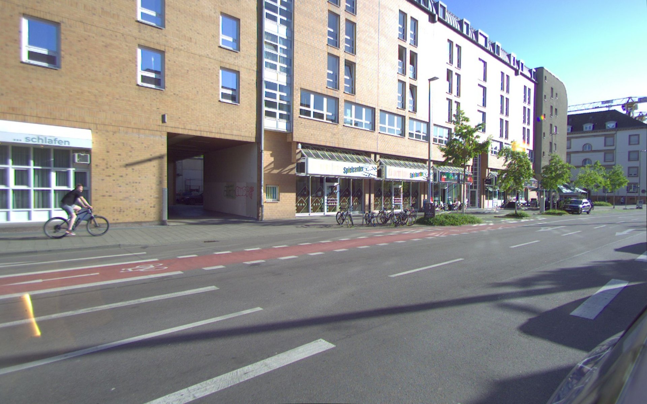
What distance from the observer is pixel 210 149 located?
77.7 feet

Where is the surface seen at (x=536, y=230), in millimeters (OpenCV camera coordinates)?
(10305, 1459, 15839)

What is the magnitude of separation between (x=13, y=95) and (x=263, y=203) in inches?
465

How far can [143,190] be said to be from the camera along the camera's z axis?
602 inches

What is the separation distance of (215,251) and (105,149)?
28.2ft

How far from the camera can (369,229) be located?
16.4 m

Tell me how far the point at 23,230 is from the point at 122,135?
198 inches

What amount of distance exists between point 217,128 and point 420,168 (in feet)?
59.0

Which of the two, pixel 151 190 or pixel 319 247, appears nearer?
pixel 319 247

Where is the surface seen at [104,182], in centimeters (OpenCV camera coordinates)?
(-916, -66, 1431)

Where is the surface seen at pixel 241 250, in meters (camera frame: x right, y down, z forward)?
(-2.23, 1.46, 9.63)

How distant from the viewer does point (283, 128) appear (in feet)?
66.7

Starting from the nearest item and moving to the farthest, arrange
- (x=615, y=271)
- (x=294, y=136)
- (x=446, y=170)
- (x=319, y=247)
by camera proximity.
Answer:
(x=615, y=271) → (x=319, y=247) → (x=294, y=136) → (x=446, y=170)

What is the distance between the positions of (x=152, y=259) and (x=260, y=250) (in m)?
2.80

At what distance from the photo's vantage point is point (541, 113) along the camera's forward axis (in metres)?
48.7

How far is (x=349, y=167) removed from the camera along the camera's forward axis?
2316cm

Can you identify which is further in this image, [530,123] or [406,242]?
[530,123]

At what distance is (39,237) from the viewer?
440 inches

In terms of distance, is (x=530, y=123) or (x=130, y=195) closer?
(x=130, y=195)

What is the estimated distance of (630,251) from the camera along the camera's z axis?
9292 millimetres

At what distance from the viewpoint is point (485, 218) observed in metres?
24.6

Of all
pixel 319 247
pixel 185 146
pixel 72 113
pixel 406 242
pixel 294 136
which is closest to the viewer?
pixel 319 247

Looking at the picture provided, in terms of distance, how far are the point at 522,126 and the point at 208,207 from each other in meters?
41.9
